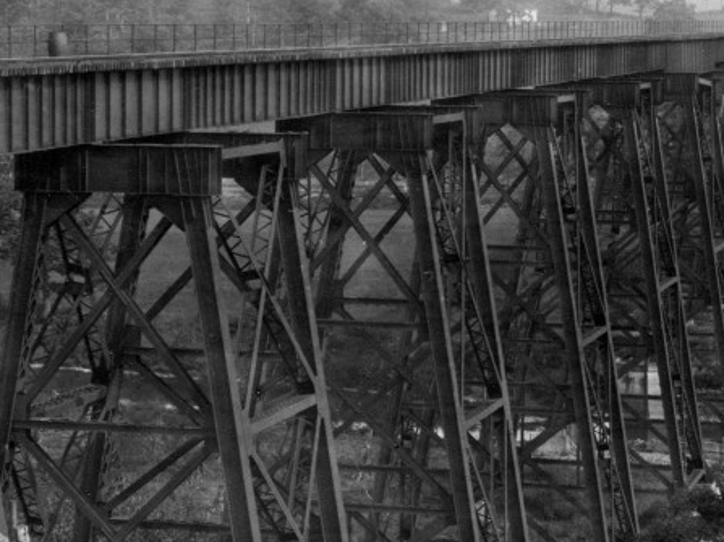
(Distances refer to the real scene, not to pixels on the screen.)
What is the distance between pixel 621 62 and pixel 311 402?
16.1m

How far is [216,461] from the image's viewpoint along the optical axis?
35.2m

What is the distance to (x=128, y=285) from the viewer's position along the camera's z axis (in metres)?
16.0

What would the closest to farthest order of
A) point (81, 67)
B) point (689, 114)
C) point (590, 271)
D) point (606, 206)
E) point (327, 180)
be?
1. point (81, 67)
2. point (327, 180)
3. point (590, 271)
4. point (689, 114)
5. point (606, 206)

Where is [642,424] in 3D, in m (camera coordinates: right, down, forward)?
(4.47, 2.47, 29.83)

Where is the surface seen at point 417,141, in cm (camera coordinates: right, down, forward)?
(61, -143, 2067)

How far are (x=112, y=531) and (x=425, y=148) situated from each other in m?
6.67

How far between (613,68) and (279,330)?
1523 centimetres

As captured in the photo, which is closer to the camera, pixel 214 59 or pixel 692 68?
pixel 214 59

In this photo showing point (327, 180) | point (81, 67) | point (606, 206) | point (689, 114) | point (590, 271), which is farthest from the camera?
point (606, 206)

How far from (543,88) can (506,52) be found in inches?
59.5

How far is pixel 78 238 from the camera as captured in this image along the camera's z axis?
15.3 m

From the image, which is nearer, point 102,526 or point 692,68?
point 102,526

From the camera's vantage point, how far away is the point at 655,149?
31.3m

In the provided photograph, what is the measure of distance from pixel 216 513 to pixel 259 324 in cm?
1508

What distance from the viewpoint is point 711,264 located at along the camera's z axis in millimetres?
34061

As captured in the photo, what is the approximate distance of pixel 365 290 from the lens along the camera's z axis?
51.4 meters

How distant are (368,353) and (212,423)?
24167 millimetres

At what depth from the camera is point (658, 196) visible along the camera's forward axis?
31619 millimetres

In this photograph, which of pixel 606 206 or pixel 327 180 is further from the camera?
pixel 606 206

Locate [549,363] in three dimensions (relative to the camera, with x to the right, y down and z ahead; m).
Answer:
(4.09, 2.02, 40.59)

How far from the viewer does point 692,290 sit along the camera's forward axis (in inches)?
1504

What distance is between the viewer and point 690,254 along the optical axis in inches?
1666
